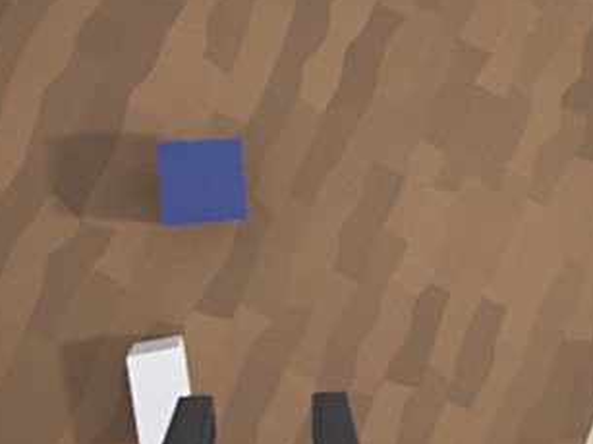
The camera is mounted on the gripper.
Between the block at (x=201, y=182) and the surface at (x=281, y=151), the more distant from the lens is the surface at (x=281, y=151).
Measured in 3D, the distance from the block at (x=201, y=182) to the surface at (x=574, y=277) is 22.0 centimetres.
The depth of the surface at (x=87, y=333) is 23.6 centimetres.
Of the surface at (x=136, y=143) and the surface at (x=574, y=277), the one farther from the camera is the surface at (x=574, y=277).
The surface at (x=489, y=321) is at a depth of 27.5 centimetres.
